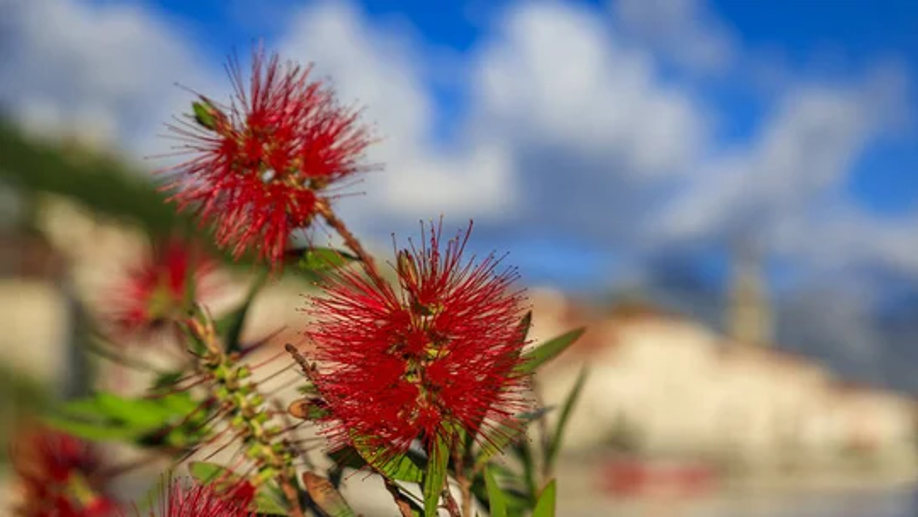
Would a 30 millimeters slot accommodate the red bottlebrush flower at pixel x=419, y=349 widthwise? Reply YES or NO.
NO
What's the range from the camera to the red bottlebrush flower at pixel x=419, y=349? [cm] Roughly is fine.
roughly 41 centimeters
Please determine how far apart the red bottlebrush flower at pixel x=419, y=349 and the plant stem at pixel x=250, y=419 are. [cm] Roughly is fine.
roughly 6 centimeters
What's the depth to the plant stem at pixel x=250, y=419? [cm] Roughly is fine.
roughly 44 centimeters
